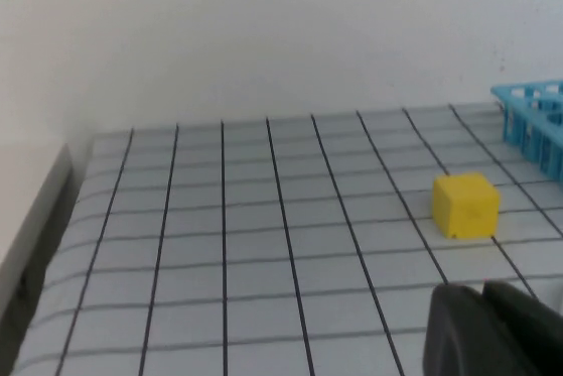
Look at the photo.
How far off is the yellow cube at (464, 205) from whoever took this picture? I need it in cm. About 46.0 cm
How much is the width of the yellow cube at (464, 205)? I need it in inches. About 2.0 in
